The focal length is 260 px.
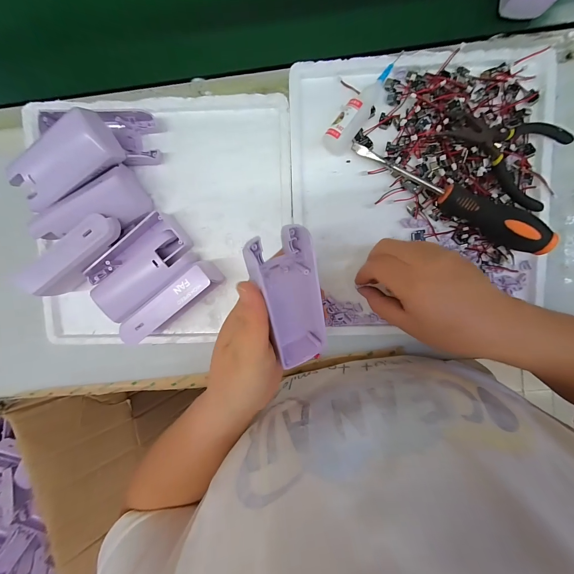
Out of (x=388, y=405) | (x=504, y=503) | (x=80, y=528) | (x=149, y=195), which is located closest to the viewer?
(x=504, y=503)

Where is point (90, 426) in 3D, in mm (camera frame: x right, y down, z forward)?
(-299, 212, 392)

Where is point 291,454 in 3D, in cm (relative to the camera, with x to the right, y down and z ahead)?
(0.3, 11.8, 18.3)

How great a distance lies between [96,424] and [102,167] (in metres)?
0.384

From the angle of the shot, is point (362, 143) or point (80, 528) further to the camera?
point (80, 528)

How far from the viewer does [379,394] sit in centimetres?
20.0

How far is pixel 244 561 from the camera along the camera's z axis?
0.495 feet

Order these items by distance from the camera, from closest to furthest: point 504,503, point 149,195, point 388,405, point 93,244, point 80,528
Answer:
1. point 504,503
2. point 388,405
3. point 93,244
4. point 149,195
5. point 80,528

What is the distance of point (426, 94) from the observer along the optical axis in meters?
0.245

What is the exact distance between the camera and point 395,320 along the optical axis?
8.74 inches

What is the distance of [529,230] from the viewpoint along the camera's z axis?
8.86 inches

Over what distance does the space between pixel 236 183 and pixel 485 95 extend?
25.7 cm

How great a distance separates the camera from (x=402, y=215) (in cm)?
26.8

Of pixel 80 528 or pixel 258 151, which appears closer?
pixel 258 151

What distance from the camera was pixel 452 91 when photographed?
0.251m

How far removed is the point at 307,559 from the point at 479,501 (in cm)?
10.1

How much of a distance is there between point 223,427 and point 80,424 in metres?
0.327

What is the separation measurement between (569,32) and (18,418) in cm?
77.8

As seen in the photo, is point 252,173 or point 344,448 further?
point 252,173

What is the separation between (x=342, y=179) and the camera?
0.880ft

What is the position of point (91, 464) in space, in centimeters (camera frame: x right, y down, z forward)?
(-28.8, 26.2, 38.0)

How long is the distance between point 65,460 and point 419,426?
460 millimetres

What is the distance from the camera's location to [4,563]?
0.559 meters
